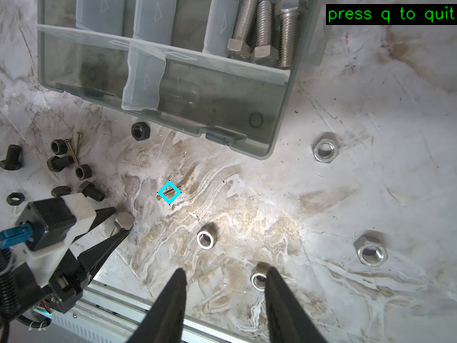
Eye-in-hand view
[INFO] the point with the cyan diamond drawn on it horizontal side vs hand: left
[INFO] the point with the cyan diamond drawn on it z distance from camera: 0.26 m
